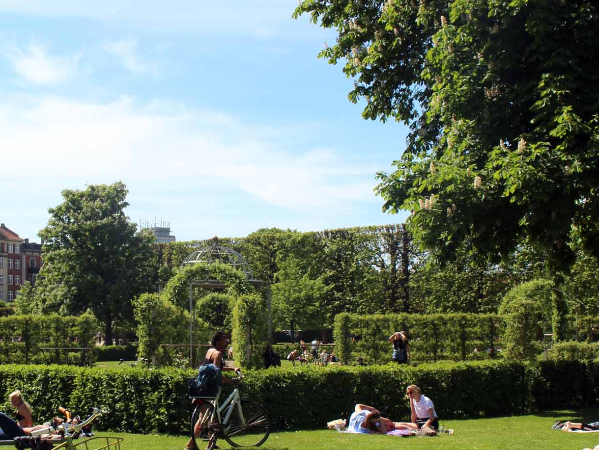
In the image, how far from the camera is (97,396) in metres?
15.0

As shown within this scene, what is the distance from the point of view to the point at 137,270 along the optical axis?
172 ft

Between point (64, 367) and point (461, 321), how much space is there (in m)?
14.5

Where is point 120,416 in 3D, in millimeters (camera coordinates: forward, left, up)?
(14610, 3163, -3379)

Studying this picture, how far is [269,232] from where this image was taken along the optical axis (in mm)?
51780

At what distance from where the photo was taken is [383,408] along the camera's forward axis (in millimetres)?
16354

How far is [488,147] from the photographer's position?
54.0 feet

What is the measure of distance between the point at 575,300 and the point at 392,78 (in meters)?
19.4

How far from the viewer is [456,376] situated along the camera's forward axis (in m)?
17.4

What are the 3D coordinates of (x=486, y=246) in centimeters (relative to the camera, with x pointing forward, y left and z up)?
(1774, -377, -46)

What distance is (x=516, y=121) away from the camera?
16743 millimetres

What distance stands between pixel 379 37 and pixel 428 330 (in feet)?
35.1

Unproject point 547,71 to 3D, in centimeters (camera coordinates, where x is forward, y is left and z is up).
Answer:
(1621, -447, 276)

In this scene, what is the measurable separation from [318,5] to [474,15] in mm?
4723

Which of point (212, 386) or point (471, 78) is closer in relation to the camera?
point (212, 386)

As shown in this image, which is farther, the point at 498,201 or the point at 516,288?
the point at 516,288

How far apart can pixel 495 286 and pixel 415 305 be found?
5677 mm

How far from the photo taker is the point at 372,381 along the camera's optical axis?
53.5 ft

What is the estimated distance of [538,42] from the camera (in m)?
16.1

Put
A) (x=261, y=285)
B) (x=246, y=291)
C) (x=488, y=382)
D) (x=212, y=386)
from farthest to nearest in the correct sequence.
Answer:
(x=261, y=285) → (x=246, y=291) → (x=488, y=382) → (x=212, y=386)

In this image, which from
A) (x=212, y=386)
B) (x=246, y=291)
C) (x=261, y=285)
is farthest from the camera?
(x=261, y=285)

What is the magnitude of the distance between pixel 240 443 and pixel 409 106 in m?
10.0
